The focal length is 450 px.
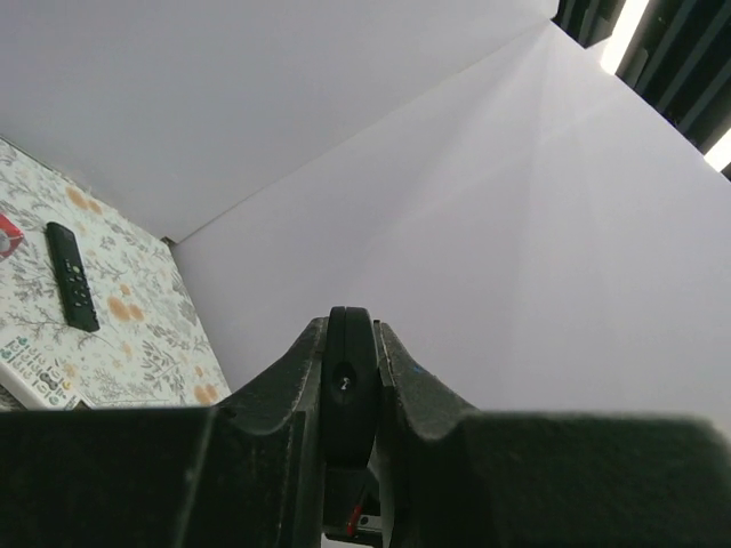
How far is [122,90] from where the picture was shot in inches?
25.12

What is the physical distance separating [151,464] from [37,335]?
0.506 meters

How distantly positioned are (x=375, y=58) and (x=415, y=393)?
855 millimetres

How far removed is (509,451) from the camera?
1.28 inches

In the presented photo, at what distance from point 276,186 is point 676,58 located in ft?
7.995

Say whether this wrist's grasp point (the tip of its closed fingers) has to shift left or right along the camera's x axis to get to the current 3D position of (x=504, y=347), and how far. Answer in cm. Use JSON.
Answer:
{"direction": "right", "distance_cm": 25.6}

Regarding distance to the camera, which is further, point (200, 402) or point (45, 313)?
point (200, 402)

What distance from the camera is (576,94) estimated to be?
899mm

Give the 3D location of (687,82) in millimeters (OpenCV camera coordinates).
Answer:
(1708, -1010, 2288)

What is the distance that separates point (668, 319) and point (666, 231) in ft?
0.522

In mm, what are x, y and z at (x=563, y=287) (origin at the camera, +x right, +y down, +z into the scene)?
(363, 16, 781)

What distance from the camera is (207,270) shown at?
37.09 inches

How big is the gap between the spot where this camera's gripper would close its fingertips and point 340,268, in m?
0.732

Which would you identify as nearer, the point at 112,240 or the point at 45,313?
the point at 45,313

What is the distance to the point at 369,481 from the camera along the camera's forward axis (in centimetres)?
32.2

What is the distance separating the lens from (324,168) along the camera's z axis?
37.93 inches

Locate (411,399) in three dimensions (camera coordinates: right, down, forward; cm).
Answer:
(1.0, 2.2, 8.2)

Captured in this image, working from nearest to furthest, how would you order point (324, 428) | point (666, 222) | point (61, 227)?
point (324, 428) → point (61, 227) → point (666, 222)

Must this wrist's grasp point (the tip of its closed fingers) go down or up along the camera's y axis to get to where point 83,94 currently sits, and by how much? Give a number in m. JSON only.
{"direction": "up", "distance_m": 0.273}

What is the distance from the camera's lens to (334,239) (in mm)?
904

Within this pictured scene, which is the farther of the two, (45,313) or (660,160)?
(660,160)

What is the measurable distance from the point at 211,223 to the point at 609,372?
0.818 meters

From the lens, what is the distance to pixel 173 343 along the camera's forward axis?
27.27 inches

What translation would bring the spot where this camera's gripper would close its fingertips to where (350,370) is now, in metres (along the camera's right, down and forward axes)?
(0.000, 0.003, -0.047)

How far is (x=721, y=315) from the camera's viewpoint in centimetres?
71.6

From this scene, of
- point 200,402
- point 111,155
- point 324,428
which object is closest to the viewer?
point 324,428

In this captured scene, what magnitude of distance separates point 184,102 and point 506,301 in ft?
2.077
